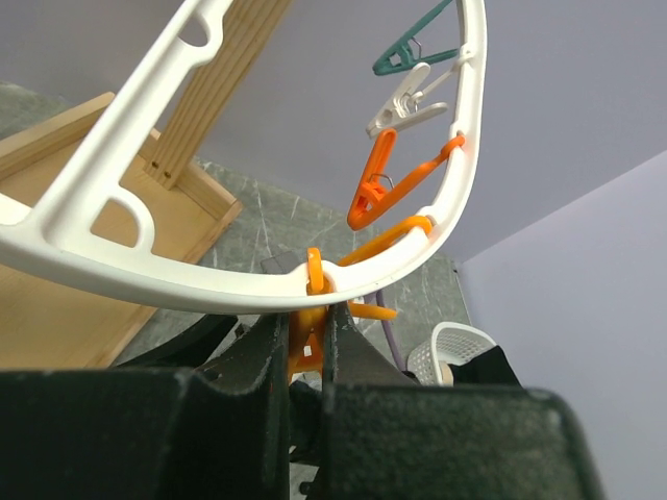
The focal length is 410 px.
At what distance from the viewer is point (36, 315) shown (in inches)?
16.29

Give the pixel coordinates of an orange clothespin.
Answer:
[300,347]

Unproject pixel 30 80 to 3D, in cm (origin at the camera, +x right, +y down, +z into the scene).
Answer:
(-39.3, -22.4, 52.6)

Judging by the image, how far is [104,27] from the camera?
484 millimetres

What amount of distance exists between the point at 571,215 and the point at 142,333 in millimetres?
889

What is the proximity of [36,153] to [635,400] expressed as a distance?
100.4 centimetres

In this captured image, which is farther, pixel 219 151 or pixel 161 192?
pixel 219 151

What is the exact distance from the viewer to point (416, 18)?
0.52m

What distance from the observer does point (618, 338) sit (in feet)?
2.53

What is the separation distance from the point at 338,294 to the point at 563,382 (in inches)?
34.68

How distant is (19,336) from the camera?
0.40m

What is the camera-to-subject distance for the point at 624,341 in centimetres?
76.2

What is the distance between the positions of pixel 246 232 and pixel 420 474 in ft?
2.12

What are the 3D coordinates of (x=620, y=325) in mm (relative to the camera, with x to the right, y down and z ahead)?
(554, 140, 774)

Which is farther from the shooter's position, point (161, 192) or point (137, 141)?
point (161, 192)

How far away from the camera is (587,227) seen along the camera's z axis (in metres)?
0.87

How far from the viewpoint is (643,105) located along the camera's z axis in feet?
2.26

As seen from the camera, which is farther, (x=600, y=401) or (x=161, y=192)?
(x=600, y=401)
